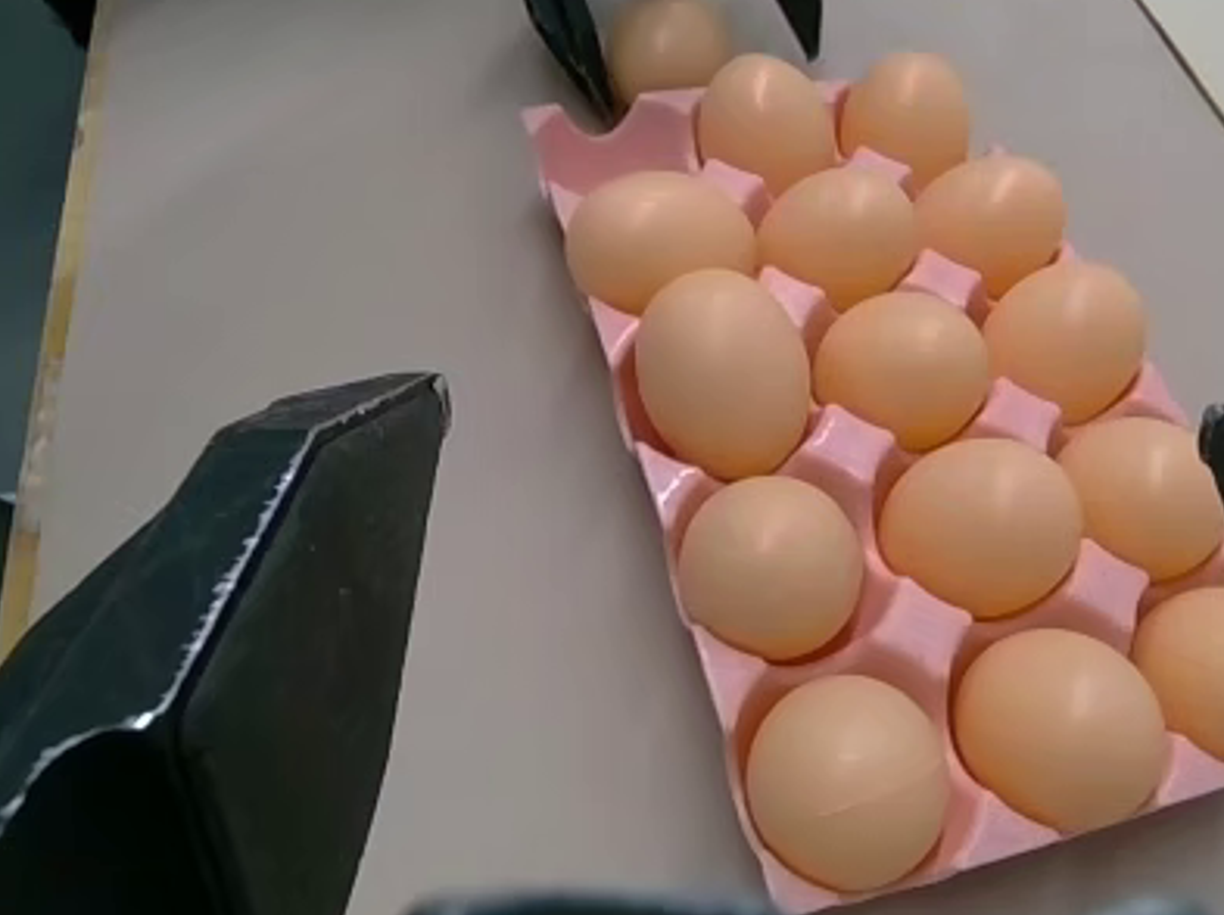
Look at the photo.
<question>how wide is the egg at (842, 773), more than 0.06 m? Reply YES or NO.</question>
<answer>NO.</answer>
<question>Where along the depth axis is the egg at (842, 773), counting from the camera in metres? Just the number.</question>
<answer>0.223</answer>
